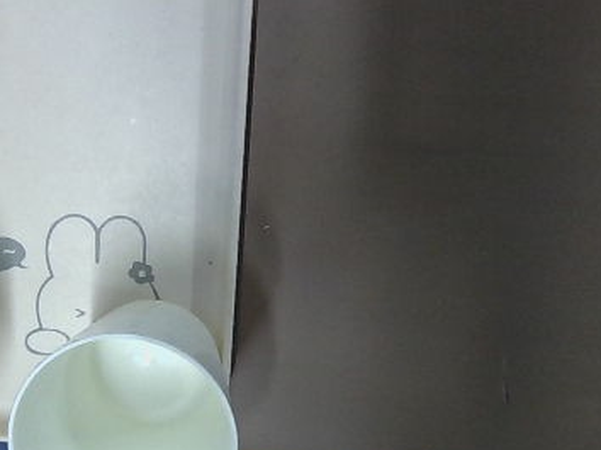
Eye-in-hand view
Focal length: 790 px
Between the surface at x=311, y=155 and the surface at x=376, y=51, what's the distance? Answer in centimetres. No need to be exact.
They're about 5 cm apart.
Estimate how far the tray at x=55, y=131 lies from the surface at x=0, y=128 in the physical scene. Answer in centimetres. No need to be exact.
2 cm
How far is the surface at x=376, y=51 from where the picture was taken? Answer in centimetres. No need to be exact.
Close to 32 cm.
